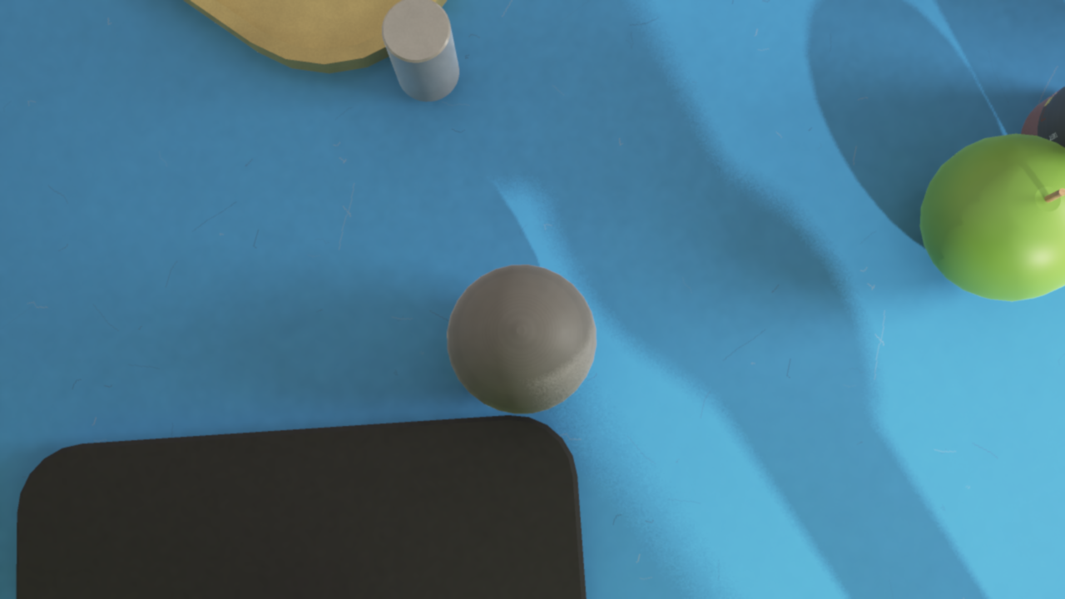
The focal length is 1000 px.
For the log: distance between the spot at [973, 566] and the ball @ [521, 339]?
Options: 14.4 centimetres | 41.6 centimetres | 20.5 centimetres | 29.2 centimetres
20.5 centimetres
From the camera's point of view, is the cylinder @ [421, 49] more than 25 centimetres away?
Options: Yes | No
Yes
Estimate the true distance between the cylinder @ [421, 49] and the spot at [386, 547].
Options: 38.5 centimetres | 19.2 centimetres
19.2 centimetres
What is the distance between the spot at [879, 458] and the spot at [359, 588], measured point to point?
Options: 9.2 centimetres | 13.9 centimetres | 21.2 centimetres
21.2 centimetres
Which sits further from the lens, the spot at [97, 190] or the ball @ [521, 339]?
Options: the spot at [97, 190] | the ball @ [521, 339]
the spot at [97, 190]
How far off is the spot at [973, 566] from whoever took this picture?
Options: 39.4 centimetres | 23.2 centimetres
39.4 centimetres
